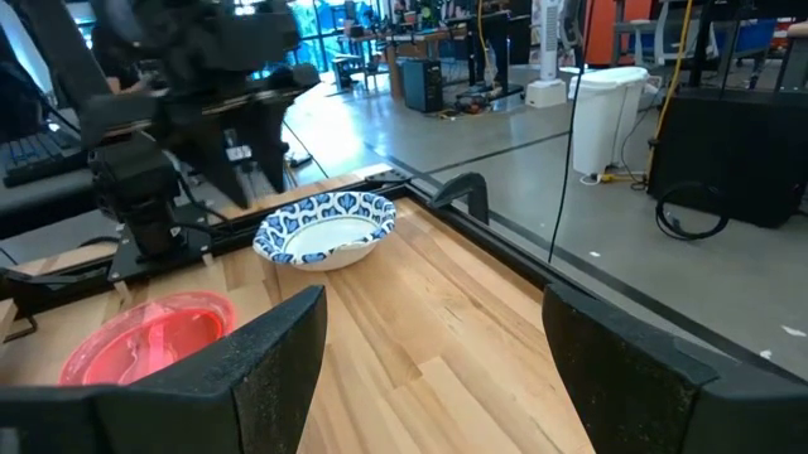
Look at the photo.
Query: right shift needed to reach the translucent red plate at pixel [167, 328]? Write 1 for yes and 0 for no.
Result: 0
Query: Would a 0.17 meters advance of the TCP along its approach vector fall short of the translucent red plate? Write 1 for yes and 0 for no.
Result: 1
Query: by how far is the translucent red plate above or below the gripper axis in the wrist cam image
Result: 0.196 meters down
